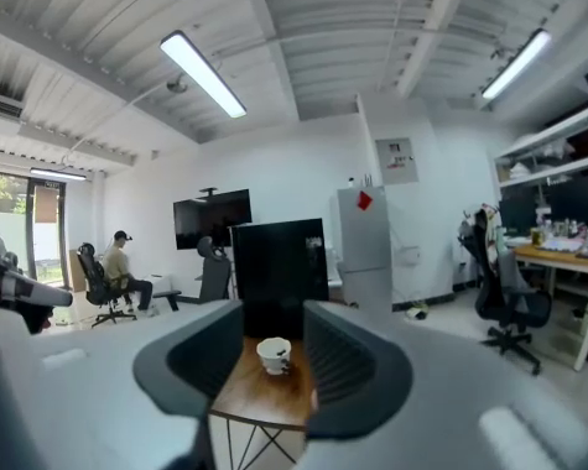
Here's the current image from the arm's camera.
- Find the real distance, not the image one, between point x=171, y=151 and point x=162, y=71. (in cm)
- 177 cm
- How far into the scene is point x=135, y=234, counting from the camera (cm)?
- 289 cm
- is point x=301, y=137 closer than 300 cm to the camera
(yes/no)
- Yes
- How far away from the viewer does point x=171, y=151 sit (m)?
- 2.70 m
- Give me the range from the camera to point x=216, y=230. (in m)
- 2.20 m
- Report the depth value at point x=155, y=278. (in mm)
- 2609 mm
